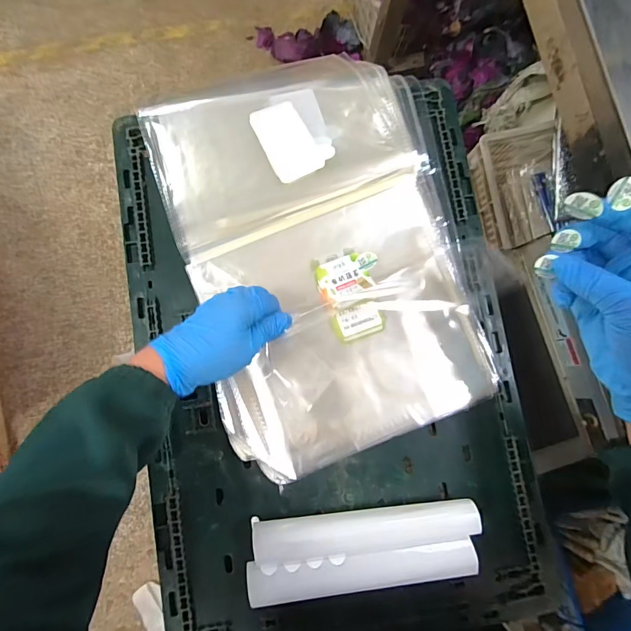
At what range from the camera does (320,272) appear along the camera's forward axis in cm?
41.9

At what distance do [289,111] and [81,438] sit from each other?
374mm

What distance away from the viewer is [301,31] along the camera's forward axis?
1.325 meters

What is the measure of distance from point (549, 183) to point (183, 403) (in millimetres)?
1041

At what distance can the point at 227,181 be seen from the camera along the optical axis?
16.48 inches

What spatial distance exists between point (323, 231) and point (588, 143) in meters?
0.384

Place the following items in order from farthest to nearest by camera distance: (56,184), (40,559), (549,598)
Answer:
(56,184), (549,598), (40,559)

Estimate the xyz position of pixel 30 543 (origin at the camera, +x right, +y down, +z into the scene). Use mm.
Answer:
(-166, 133, 230)

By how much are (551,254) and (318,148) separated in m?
0.253

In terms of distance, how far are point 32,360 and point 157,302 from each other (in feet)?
3.462

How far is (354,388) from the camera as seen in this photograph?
0.409m

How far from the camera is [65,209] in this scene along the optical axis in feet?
4.146

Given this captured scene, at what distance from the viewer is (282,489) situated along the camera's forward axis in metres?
0.398

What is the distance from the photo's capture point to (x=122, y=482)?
0.276m

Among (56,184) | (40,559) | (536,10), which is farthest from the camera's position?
(56,184)

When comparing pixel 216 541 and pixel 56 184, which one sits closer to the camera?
pixel 216 541

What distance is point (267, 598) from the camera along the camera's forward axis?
1.162 feet

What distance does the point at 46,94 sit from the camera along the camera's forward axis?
4.335ft

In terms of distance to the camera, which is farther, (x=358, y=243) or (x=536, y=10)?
(x=536, y=10)

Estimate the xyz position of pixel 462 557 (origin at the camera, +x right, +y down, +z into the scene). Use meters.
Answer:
(0.138, 0.226, 0.367)

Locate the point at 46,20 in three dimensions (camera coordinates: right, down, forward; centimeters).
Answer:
(-93.5, -102.5, 136.8)

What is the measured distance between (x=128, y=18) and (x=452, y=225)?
1578mm

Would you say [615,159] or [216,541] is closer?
[216,541]
